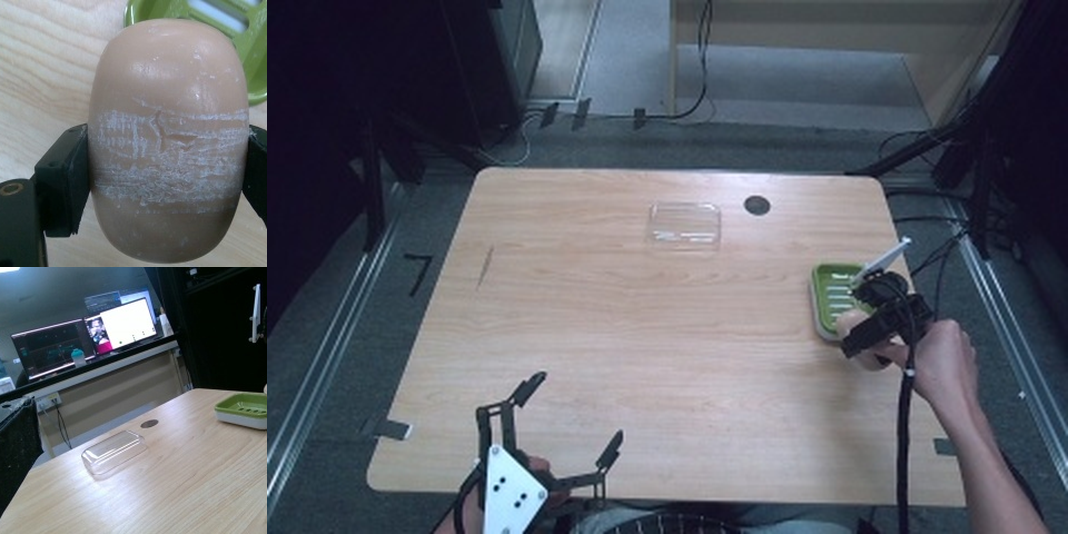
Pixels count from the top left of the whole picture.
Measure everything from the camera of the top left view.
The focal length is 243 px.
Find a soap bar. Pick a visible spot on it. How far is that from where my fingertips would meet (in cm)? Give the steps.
Where the fingertips would meet: pixel (168, 147), depth ≈ 11.2 cm
Soap bar: pixel (169, 145), depth ≈ 6.6 cm
Forward = object depth - fingertip depth = 6.6 - 11.2 = -4.6 cm
Right of the fingertips ≈ -0.3 cm
Down from the fingertips ≈ -0.3 cm
Total distance = √(forward² + right² + down²) = √((-4.6)² + (-0.3)² + (-0.3)²) = 4.6 cm
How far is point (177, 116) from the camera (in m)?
0.06
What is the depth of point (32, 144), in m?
0.17
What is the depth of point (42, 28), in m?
0.15
